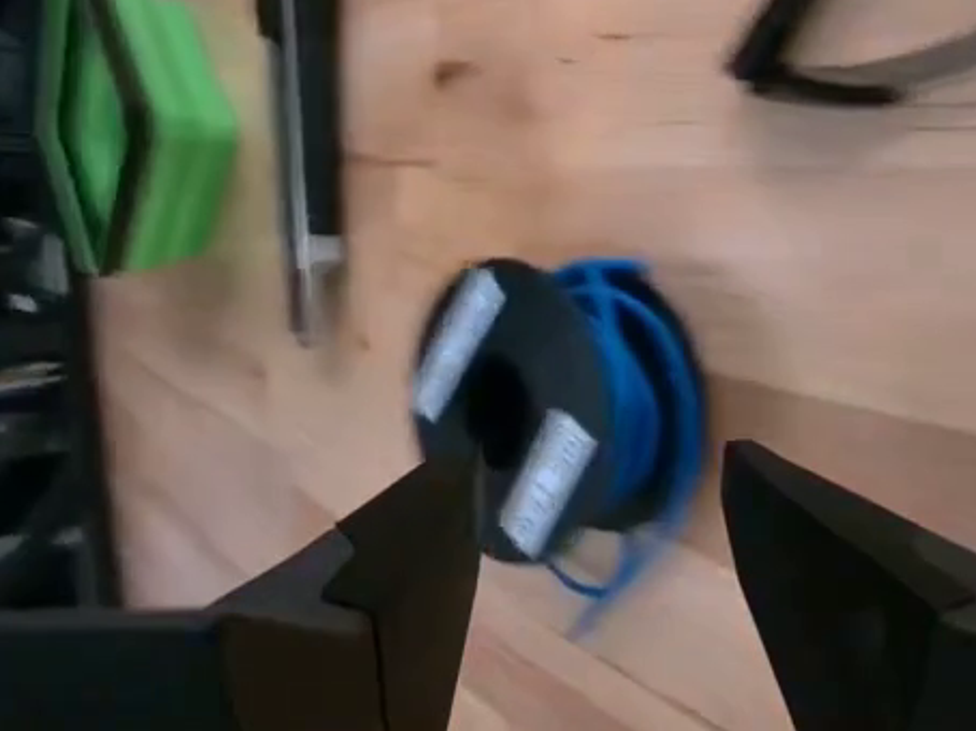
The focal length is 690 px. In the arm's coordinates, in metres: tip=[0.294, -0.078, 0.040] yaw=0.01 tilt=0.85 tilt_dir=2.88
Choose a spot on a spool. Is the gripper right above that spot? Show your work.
Spool: pixel (551, 433)
Where the gripper would land: (782, 409)
Gap right in the image ~ -0.031 m
Gap up in the image ~ -0.005 m
Image right, in the arm's axes = (cos(yaw), sin(yaw)) = (cos(0.01), sin(0.01)) = (1.000, 0.010)
Image up, in the arm's axes = (-sin(yaw), cos(yaw)) = (-0.010, 1.000)
Move = gap right * image right + gap up * image up = -0.031 * (1.000, 0.010) + (-0.005) * (-0.010, 1.000) = (-0.031, -0.005) m
Target = tip + move = (0.294, -0.078) + (-0.031, -0.005) = (0.263, -0.083) m
Distance to move = sqrt((-0.031)**2 + (-0.005)**2) = 0.031 m
Lined up (within 0.02 m)? 0.031 >= 0.02, so no
